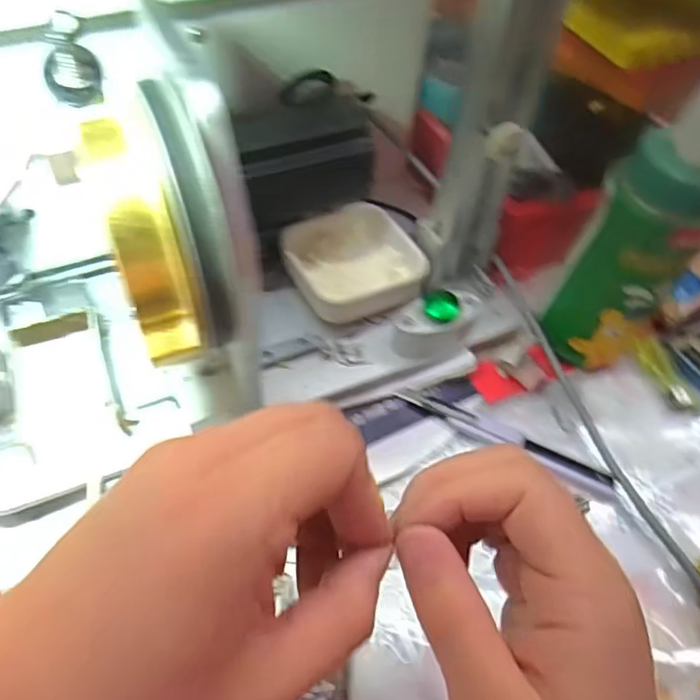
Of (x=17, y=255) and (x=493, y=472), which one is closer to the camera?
(x=493, y=472)

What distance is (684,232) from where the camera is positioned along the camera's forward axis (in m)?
0.32

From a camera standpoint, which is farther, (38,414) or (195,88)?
(38,414)

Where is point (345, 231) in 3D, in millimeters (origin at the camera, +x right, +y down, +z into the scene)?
(-4, -84, 424)

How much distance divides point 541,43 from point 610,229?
107mm

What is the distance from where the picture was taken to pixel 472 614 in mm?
174

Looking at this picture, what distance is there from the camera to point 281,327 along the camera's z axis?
0.38 m

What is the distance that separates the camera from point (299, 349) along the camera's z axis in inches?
14.74

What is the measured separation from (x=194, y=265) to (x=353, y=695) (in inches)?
8.36

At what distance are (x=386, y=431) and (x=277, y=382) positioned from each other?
74 mm

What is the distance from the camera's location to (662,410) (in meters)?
0.40

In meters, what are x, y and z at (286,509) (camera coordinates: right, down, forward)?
(-0.015, 0.038, 0.140)

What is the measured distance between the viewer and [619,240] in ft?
1.12

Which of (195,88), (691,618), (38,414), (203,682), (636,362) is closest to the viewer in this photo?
(203,682)

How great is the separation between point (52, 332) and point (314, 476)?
29.3 centimetres

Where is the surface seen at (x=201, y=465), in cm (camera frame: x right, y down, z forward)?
(-3.6, 2.8, 14.1)

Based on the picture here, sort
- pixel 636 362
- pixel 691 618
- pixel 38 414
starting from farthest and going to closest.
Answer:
pixel 636 362
pixel 38 414
pixel 691 618

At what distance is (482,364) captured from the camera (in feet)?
1.34

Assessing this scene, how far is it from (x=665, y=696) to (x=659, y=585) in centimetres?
5.4

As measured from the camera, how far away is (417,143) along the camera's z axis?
0.47m

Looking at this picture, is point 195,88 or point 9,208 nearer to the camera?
point 195,88

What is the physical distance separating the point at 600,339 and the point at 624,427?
5.8 centimetres

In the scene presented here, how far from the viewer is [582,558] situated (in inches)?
6.73
